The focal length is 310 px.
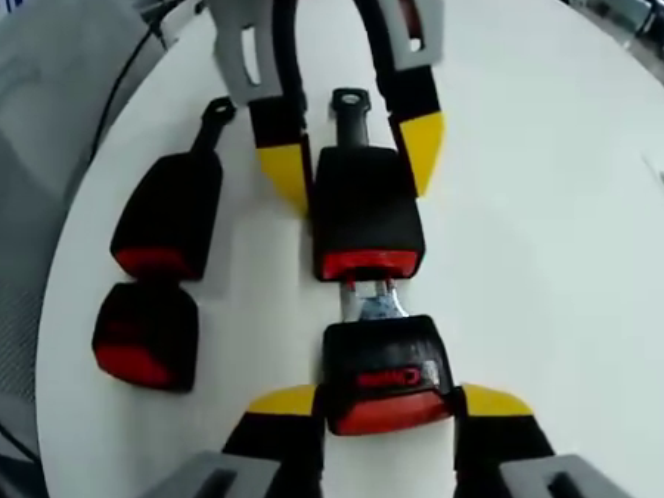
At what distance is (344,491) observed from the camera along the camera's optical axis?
10.9cm

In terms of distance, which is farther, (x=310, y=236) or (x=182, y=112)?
(x=182, y=112)

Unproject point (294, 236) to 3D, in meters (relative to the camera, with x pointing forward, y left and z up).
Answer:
(0.169, 0.020, 0.007)

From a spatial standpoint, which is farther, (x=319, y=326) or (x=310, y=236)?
(x=310, y=236)

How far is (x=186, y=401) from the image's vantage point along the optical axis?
0.126 metres

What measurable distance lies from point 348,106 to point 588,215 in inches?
8.02

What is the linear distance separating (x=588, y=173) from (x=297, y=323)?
27.3 cm

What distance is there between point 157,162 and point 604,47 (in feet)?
3.266

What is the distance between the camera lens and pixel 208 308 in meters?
0.149

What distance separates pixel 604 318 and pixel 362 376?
169 millimetres

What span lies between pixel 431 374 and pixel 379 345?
23 mm

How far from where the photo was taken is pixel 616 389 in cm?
12.0

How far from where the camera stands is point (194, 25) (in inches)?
12.73

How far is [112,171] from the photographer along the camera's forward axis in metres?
0.194

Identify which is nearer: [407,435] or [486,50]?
[407,435]

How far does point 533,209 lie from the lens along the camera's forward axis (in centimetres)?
18.2

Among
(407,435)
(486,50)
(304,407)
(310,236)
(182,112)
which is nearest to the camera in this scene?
(304,407)

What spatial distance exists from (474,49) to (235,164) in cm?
32.0

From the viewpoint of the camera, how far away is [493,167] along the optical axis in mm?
198

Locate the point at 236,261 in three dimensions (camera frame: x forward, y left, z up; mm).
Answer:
(161, 51, -7)

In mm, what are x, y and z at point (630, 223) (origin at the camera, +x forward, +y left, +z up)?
(182, -263, 24)

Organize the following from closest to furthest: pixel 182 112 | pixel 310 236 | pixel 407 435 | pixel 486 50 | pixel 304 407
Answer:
pixel 304 407 < pixel 407 435 < pixel 310 236 < pixel 182 112 < pixel 486 50

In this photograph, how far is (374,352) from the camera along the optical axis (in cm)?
11.5
